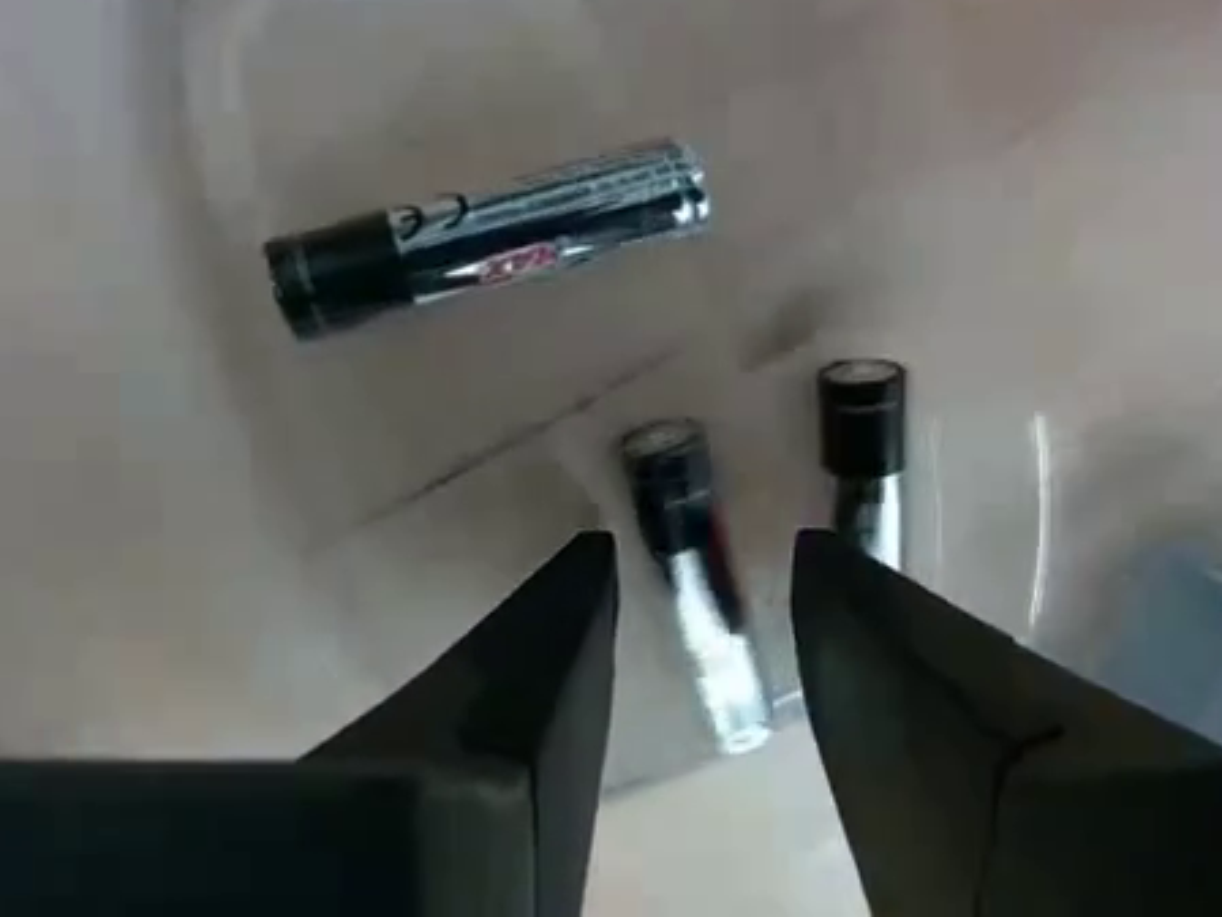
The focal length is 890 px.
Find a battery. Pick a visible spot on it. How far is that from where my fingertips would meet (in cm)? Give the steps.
Where the fingertips would meet: pixel (720, 581), depth ≈ 10.9 cm
Battery: pixel (409, 254), depth ≈ 9.7 cm
Ahead = object depth − fingertip depth = 9.7 − 10.9 = -1.2 cm
Right of the fingertips ≈ -3.5 cm
Down from the fingertips ≈ -3.8 cm
Distance = √(ahead² + right² + down²) = √((-1.2)² + (-3.5)² + (-3.8)²) = 5.3 cm
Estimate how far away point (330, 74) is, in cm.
9.6
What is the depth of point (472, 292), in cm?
10.2
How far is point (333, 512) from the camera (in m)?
0.112
